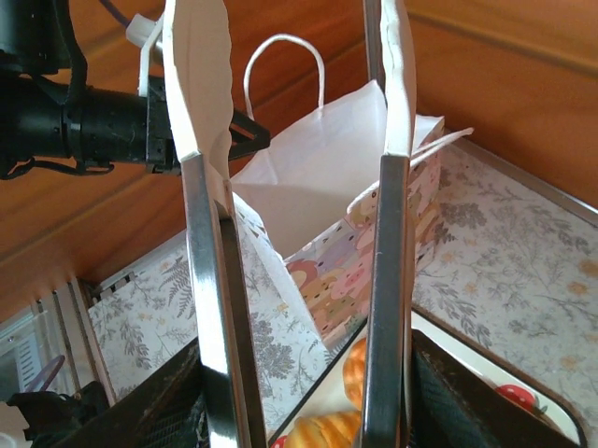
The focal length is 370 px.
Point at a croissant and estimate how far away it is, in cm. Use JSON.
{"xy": [353, 368], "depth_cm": 45.6}
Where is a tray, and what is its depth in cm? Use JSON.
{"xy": [324, 399], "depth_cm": 46.0}
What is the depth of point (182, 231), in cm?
73.8
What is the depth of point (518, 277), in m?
0.51
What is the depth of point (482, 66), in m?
0.58
